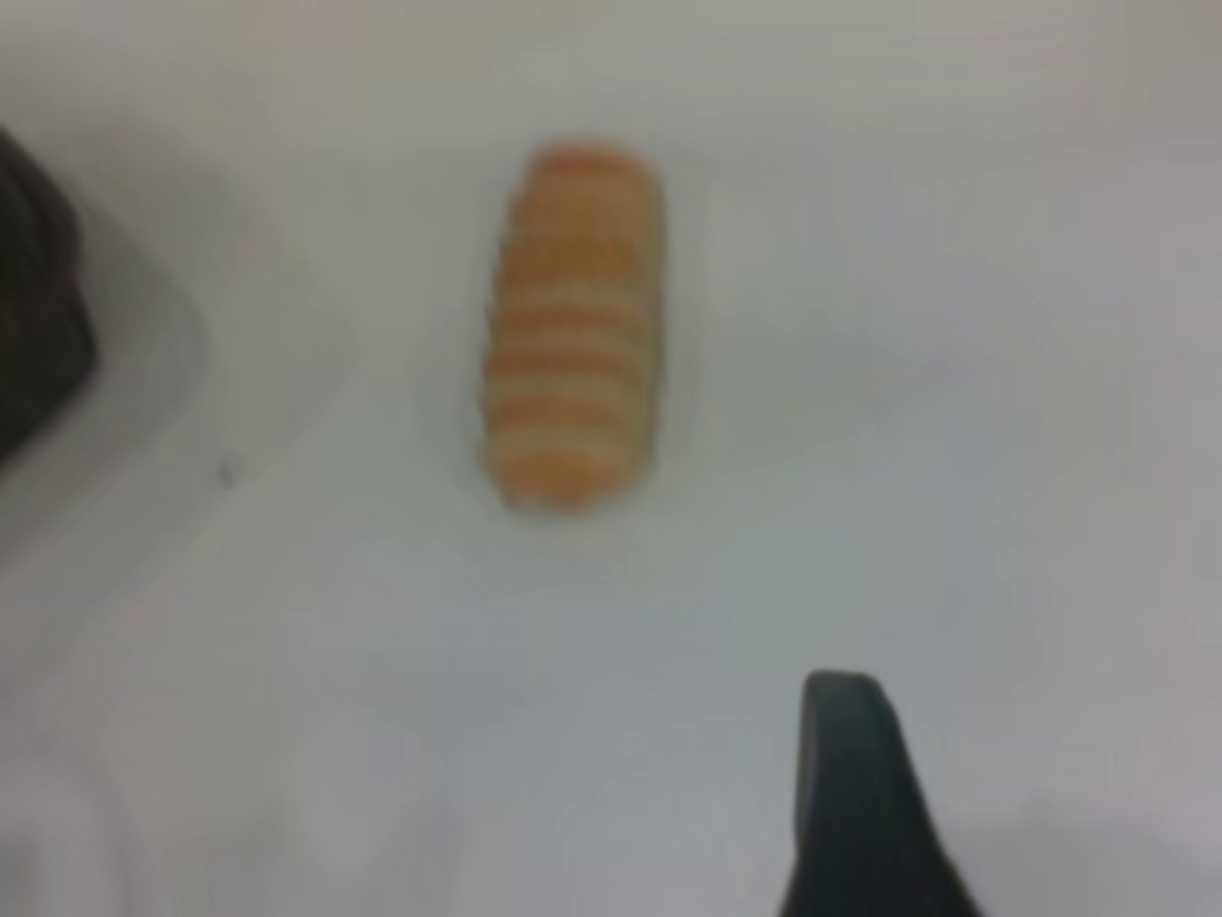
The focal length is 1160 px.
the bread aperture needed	64 mm
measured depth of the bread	410 mm
